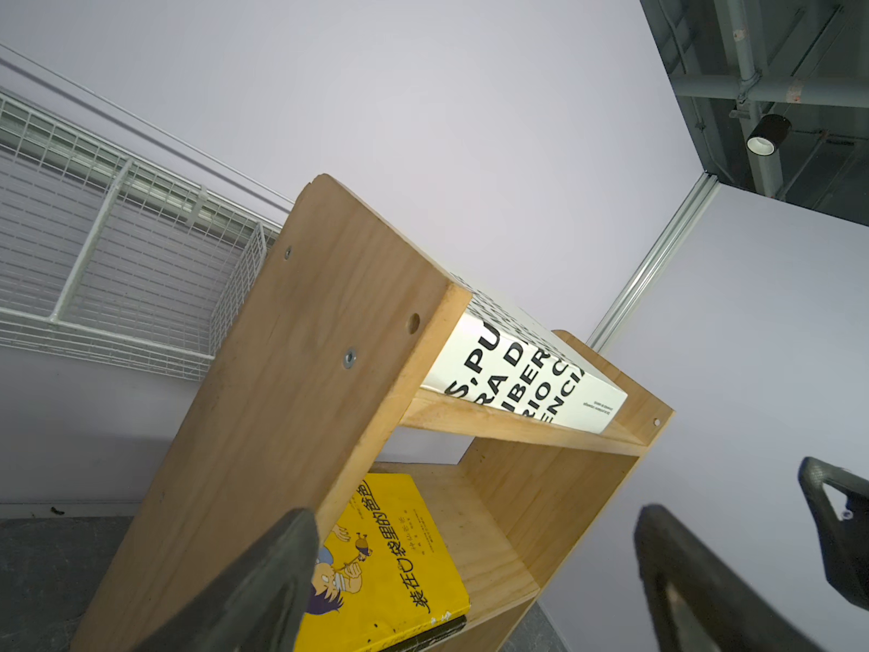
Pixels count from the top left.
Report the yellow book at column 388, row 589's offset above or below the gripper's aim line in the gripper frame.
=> down: 23.2 centimeters
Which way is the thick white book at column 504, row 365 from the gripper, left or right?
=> right
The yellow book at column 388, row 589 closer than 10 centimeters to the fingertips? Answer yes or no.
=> no
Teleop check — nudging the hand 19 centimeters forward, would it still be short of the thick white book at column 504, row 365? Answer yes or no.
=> no
